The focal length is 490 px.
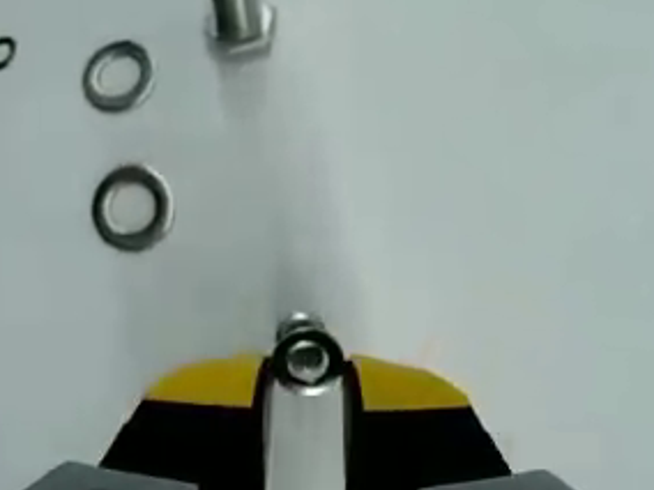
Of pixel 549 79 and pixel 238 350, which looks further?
pixel 549 79

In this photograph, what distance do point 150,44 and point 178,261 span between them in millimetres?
100

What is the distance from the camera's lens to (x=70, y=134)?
192 mm

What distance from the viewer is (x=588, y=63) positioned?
21.2 centimetres

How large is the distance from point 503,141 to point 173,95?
147 mm

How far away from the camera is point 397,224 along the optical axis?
0.20 meters

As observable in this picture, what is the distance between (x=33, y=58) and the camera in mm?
194

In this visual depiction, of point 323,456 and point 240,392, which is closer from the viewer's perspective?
point 240,392

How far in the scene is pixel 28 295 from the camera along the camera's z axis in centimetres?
18.4

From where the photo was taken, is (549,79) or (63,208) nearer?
(63,208)

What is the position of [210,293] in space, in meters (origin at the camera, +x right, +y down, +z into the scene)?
(-0.045, 0.020, 0.190)

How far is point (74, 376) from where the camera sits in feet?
0.60

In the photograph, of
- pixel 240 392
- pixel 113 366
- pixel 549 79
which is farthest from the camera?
pixel 549 79

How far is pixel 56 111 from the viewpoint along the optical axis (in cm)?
19.3

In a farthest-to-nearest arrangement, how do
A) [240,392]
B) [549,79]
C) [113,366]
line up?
[549,79]
[113,366]
[240,392]

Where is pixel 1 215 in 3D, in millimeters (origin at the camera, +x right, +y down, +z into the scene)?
(-147, -7, 187)

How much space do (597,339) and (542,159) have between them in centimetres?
8.7

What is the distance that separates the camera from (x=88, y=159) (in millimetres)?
192

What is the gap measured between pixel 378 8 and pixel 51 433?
0.805 feet

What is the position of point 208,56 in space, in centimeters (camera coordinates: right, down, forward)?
(-5.2, -8.3, 20.0)

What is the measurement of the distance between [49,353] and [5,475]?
2.83 inches

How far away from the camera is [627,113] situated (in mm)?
211

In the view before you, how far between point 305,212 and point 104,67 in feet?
0.37
